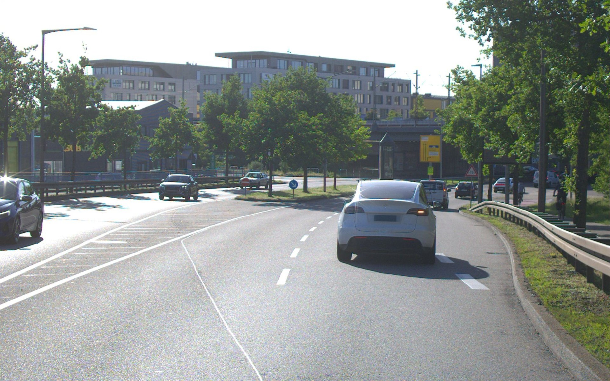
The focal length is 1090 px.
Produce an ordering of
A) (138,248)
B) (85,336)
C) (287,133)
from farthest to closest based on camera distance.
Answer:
(287,133) > (138,248) > (85,336)

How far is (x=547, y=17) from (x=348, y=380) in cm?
1674

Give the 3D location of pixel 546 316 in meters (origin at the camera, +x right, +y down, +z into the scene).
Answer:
(2.71, 1.43, 12.09)

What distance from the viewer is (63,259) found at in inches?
787

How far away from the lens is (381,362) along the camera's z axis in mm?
9641

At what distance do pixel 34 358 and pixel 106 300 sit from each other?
15.1ft

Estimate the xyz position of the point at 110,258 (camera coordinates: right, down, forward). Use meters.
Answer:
(-3.66, 1.37, 20.70)

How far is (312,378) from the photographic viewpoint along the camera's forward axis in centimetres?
872

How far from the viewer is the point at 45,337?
10.6 m

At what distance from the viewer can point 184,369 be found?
896 centimetres

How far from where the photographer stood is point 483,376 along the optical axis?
901cm

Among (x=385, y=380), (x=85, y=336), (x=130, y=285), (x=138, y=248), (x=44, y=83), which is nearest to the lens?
(x=385, y=380)

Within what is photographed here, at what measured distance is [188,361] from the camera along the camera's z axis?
931cm

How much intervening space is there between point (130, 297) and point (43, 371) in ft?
18.4

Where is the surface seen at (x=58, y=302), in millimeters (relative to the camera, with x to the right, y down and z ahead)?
(-3006, 1414, 13410)

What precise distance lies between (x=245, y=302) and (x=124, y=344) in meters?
3.81

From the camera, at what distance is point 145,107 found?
2945 inches

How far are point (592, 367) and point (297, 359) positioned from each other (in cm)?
253

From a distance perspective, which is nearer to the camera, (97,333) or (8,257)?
(97,333)

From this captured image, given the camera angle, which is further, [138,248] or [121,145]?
[121,145]

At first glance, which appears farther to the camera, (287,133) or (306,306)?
(287,133)

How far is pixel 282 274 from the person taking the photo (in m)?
18.6

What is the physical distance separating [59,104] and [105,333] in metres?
40.1
